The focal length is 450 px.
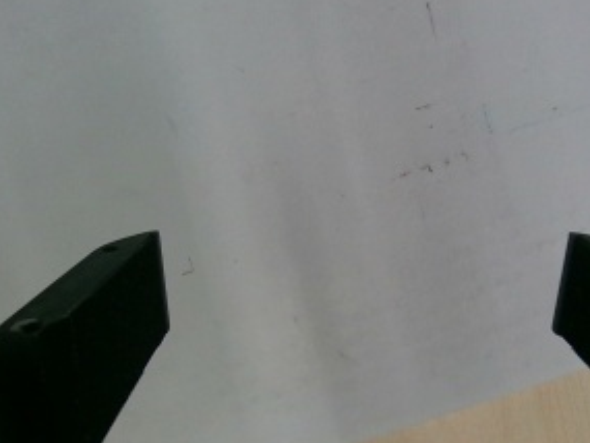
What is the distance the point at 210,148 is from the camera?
0.20 metres

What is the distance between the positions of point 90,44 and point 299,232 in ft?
0.40

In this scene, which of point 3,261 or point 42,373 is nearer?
point 42,373

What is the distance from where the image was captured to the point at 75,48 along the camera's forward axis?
20.0 centimetres

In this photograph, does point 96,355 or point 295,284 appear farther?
point 295,284

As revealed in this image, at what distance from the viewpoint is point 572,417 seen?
0.701ft

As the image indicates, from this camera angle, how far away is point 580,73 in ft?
0.66

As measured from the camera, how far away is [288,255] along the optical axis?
8.17 inches

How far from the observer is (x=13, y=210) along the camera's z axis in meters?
0.20

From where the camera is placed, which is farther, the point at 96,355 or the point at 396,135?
the point at 396,135

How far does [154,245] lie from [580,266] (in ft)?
0.29

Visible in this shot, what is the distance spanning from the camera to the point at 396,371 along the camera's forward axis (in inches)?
8.32

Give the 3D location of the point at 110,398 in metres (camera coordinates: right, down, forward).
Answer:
(-0.031, 0.030, 0.078)

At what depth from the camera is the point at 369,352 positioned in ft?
0.69

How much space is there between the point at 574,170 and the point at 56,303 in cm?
21.9

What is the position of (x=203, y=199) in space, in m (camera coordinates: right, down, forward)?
(-0.041, -0.010, 0.205)

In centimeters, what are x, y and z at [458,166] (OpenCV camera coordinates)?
(7.6, -2.5, 20.5)

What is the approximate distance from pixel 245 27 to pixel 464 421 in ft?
0.69

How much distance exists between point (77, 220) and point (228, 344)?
8.8 cm

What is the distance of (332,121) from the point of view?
0.667ft

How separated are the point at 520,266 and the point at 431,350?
0.06 m
